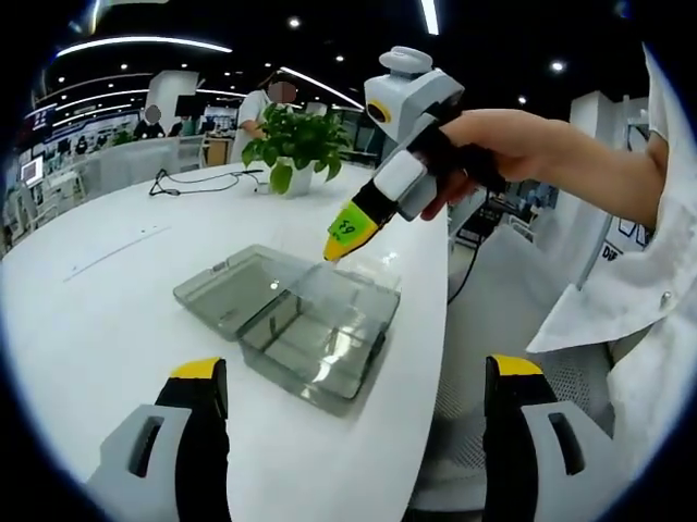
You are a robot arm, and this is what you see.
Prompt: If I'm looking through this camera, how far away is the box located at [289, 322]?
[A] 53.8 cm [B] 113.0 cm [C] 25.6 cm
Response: C

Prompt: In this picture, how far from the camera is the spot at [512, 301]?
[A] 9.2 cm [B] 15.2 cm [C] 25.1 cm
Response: C

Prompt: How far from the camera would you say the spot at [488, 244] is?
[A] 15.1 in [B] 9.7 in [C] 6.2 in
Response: A

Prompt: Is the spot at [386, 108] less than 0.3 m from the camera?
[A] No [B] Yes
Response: B

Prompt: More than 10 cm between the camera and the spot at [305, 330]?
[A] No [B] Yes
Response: B

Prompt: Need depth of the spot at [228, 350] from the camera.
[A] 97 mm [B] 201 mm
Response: B

